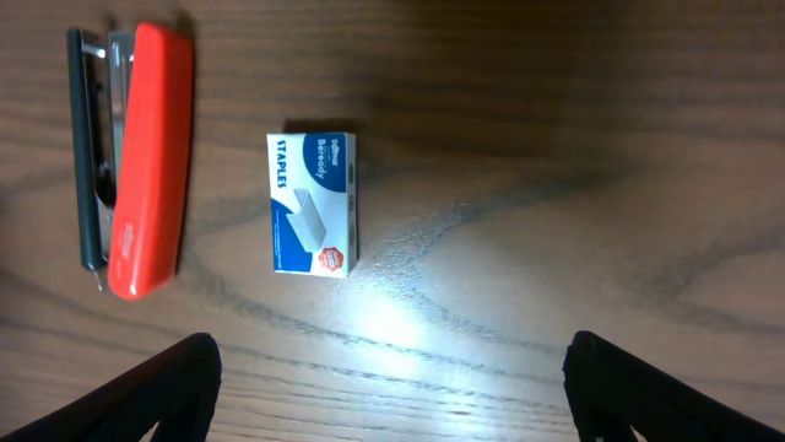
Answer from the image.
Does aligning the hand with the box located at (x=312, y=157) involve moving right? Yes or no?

no

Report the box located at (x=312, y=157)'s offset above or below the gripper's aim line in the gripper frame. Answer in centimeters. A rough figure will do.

Move 3 cm up.

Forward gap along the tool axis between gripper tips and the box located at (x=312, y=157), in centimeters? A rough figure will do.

The box located at (x=312, y=157): 6 cm.

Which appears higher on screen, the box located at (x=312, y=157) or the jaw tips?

In the photo, the box located at (x=312, y=157) appears higher than the jaw tips.

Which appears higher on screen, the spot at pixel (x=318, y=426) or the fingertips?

In the 2D image, the fingertips appear higher than the spot at pixel (x=318, y=426).

